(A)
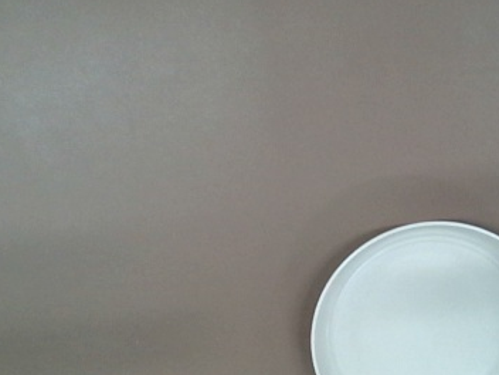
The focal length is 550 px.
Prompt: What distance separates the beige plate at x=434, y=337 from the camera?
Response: 438 mm

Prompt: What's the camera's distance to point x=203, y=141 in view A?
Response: 455 mm

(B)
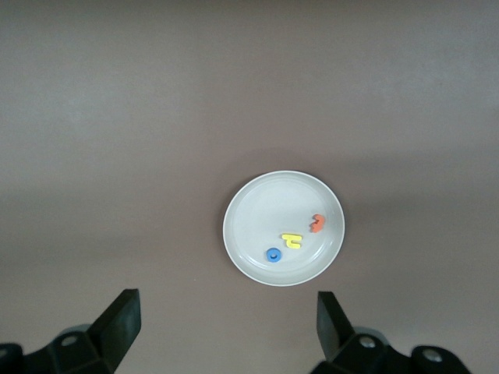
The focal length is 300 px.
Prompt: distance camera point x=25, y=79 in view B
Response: 453 mm

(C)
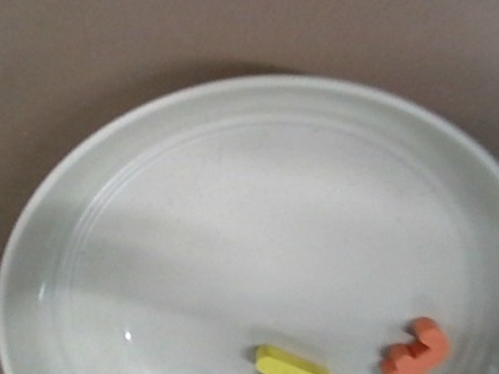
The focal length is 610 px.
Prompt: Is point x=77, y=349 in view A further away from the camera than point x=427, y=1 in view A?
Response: yes

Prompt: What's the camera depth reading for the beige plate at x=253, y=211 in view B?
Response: 503 mm

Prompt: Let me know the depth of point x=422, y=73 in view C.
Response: 206 mm

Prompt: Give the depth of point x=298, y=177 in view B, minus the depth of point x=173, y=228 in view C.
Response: 261 mm

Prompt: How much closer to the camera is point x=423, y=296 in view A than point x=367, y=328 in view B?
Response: 122 mm

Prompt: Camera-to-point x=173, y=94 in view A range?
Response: 454 mm

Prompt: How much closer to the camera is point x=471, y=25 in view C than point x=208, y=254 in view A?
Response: 267 mm

